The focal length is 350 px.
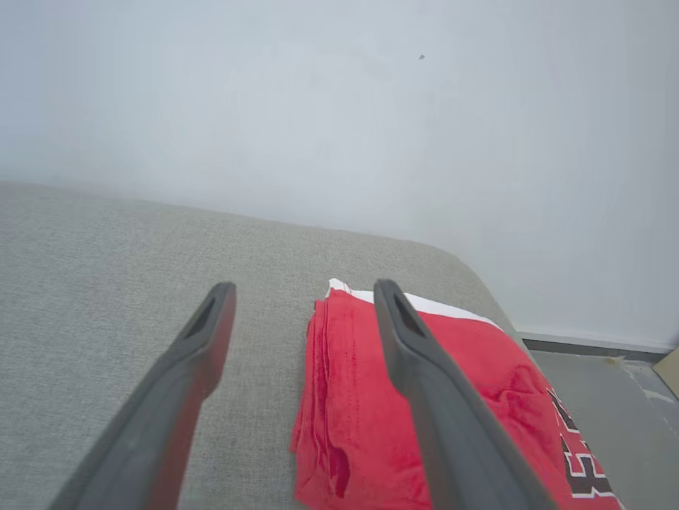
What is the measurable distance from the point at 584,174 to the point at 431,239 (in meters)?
0.265

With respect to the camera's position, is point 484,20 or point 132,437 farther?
point 484,20

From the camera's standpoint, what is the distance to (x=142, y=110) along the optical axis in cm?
48.5

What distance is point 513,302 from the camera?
0.766 meters

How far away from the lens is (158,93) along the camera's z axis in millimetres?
476

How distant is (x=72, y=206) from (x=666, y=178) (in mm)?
885

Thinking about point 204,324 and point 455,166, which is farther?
point 455,166

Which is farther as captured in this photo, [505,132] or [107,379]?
[505,132]

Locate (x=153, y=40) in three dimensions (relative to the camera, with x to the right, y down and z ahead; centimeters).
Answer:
(-23.6, -27.2, 44.2)

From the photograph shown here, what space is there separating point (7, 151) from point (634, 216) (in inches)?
41.62

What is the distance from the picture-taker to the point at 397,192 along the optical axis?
59.6 cm

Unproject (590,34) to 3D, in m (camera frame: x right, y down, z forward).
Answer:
(0.332, -0.291, 0.490)

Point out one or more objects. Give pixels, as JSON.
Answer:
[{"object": "floor", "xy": [635, 418]}]

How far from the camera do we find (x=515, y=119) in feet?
1.801

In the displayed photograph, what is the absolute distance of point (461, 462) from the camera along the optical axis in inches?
2.39

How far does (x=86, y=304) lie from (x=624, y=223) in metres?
0.839

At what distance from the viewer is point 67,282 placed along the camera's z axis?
0.845 ft

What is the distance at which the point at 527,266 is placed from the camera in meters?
0.713
